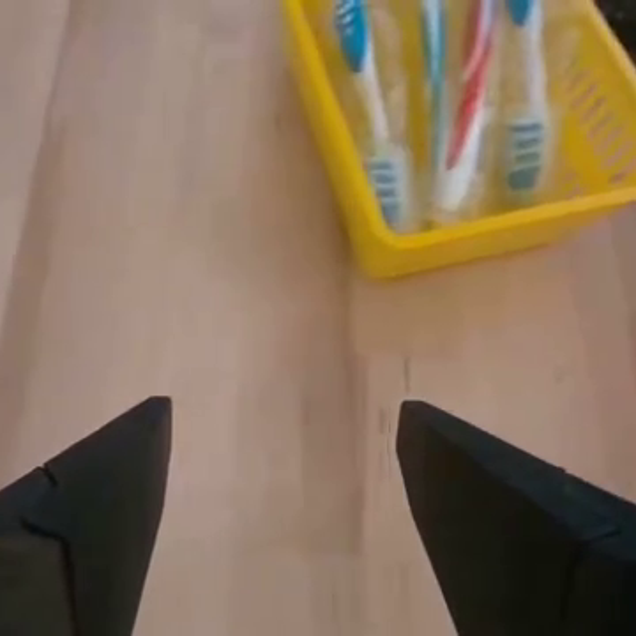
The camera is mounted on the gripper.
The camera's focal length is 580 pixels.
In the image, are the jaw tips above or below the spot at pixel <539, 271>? below
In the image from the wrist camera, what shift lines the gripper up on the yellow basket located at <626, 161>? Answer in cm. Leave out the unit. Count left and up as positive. (-12.6, +3.8)
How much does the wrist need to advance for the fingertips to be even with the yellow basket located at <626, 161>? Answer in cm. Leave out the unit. 11.5
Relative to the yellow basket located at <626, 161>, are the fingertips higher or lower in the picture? lower
